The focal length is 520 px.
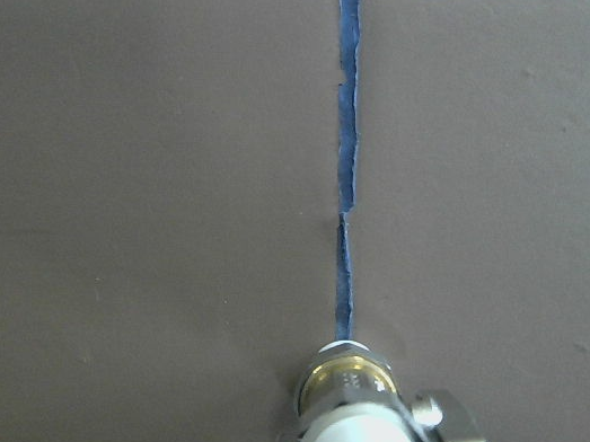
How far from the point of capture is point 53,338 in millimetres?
239

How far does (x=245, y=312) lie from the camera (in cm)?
23.6

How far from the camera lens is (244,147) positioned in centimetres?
23.4

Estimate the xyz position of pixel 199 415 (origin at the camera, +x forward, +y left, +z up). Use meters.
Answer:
(0.238, 0.042, -0.086)

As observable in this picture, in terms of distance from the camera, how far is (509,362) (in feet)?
0.769

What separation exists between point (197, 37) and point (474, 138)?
0.131m

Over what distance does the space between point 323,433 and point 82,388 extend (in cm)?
13.5

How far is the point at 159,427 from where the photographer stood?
23.9cm

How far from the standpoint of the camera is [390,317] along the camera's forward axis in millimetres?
235

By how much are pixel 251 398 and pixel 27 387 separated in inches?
3.89

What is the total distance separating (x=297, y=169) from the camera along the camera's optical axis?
23.4 centimetres

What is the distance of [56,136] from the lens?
23.6 cm

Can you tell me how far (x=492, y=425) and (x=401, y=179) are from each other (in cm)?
11.9

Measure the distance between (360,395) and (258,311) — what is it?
0.081 meters

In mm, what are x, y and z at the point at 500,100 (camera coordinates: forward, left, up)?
(230, -92, 54)

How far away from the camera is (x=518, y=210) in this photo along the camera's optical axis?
0.761 ft

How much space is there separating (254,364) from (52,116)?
141 millimetres

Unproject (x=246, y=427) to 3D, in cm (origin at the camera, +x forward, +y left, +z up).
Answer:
(23.8, 2.1, -9.2)
